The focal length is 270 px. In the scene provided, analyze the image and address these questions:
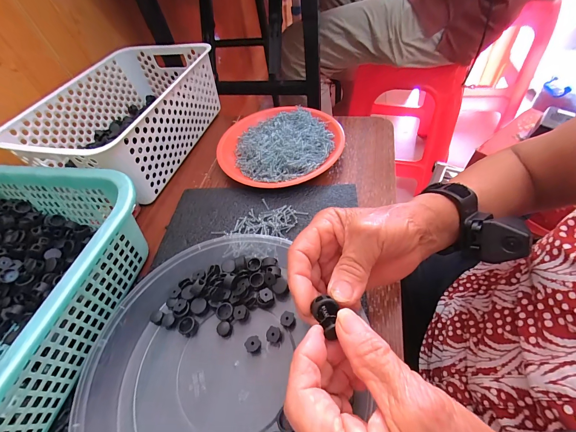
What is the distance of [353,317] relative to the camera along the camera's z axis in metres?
0.161

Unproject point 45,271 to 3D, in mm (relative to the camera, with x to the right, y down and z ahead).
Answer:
(-279, 63, 308)

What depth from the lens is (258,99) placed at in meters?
0.654

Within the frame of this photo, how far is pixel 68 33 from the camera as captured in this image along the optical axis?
1.576 feet

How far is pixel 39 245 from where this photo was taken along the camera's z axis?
0.319m

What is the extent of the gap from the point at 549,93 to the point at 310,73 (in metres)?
0.931

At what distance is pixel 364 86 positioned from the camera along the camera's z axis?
95.0 cm

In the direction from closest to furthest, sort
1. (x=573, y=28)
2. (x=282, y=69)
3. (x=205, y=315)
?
(x=205, y=315) < (x=282, y=69) < (x=573, y=28)

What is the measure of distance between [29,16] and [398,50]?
712 millimetres

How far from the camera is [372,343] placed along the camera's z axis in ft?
0.473

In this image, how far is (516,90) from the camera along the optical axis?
105.3cm

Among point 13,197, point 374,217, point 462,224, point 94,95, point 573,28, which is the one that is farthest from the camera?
point 573,28

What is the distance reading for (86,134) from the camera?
460 millimetres

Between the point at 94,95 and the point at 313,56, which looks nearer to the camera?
the point at 94,95

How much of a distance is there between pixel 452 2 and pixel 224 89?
1.680 ft

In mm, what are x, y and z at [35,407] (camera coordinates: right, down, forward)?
(-198, 150, 210)

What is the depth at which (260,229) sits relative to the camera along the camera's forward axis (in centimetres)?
33.2

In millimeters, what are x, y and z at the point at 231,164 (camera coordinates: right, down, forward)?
(-85, -77, 403)

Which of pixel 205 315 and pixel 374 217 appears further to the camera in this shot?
pixel 205 315

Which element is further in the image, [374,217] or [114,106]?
[114,106]

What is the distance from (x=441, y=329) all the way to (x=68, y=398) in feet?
1.256

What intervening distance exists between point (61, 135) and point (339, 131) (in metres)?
0.439

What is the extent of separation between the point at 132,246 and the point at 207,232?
8.3 centimetres
